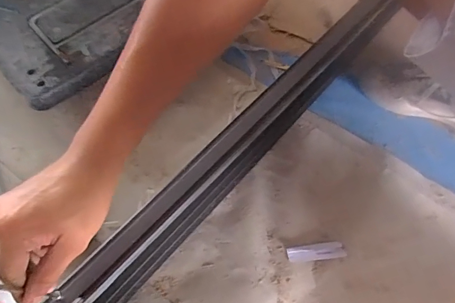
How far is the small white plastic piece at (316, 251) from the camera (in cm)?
57.6
